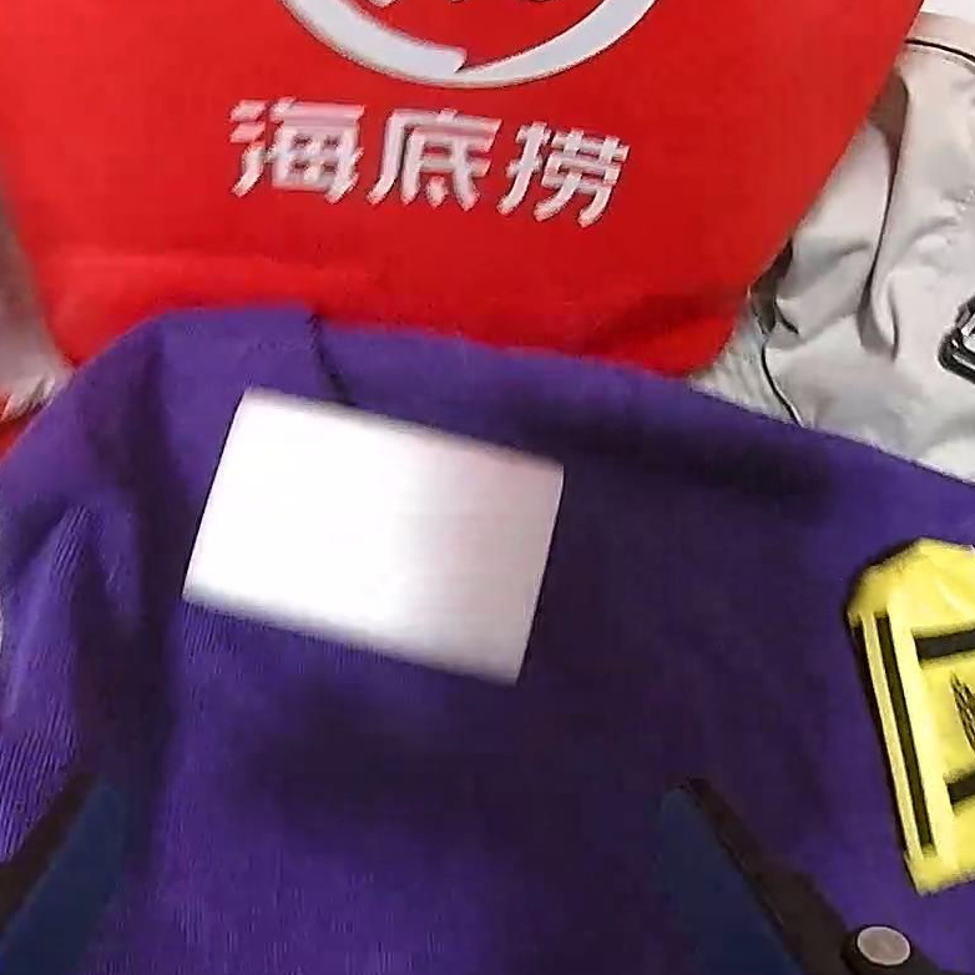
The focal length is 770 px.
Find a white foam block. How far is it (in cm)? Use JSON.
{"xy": [358, 529], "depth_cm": 17.3}
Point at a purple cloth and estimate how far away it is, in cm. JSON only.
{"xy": [393, 950], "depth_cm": 16.7}
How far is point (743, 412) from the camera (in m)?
0.219
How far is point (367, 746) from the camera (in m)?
0.188
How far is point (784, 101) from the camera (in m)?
0.143
